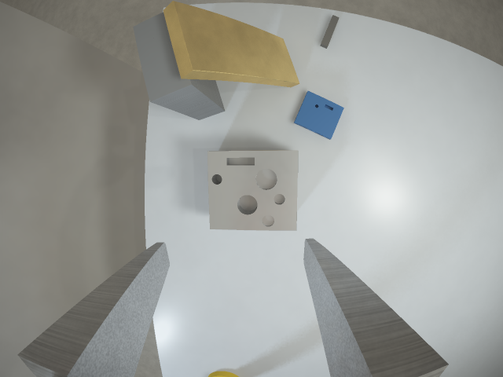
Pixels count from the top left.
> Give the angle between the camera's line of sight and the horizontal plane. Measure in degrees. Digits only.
80
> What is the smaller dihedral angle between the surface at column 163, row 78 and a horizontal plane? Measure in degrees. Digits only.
0
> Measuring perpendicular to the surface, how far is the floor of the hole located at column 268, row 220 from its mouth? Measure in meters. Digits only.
0.004
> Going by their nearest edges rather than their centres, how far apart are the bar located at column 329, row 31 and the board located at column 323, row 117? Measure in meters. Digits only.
0.090
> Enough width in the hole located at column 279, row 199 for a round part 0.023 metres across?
no
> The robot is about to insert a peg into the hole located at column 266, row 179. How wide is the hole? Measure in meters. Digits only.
0.030
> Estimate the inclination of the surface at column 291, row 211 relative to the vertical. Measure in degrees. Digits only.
90
